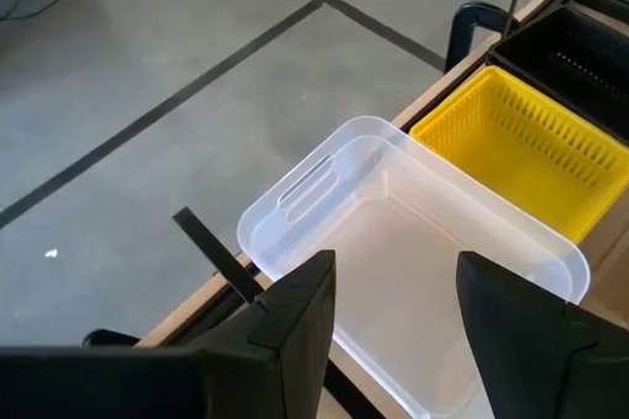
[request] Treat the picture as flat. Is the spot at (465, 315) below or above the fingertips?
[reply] Below.
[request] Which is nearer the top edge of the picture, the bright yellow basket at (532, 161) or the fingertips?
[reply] The bright yellow basket at (532, 161).
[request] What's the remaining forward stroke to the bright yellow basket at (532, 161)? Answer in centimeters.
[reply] 29.8 centimeters.
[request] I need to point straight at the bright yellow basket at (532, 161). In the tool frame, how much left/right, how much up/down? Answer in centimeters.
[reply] 15.7 centimeters to the right / 4.4 centimeters down.
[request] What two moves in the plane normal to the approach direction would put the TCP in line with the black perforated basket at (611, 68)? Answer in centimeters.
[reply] 25.4 centimeters to the right / 4.5 centimeters up.
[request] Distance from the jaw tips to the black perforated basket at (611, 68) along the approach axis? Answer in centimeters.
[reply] 35.9 centimeters.
